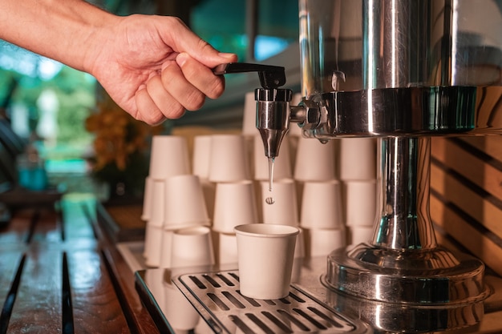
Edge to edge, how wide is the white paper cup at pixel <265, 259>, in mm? 50 mm
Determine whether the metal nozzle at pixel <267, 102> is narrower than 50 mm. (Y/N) Y
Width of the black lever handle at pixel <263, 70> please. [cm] 2.0 cm
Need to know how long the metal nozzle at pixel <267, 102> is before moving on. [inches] 3.4 in
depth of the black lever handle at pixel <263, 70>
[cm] 72.8 cm
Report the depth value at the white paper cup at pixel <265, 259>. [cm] 74.0 cm
